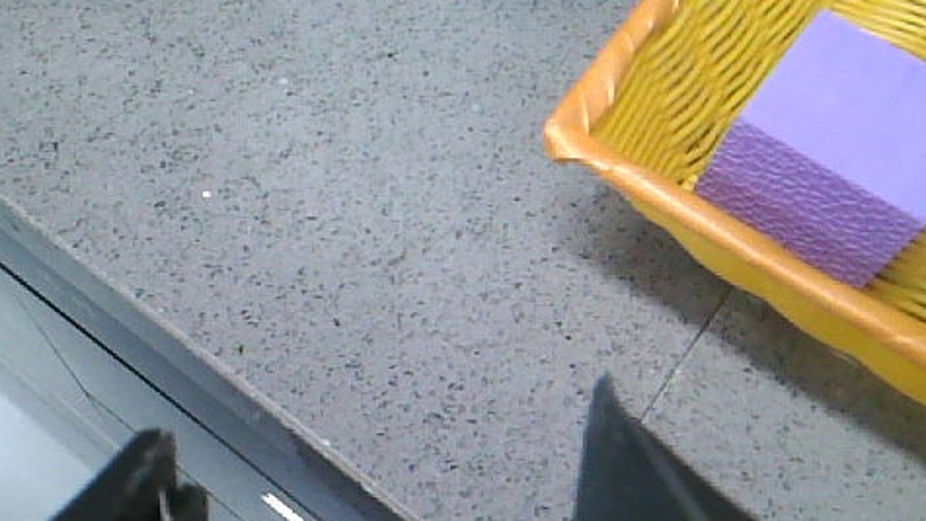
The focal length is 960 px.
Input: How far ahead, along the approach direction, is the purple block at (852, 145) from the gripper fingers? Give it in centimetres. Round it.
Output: roughly 18 centimetres
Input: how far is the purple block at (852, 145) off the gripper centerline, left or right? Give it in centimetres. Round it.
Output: right by 14 centimetres
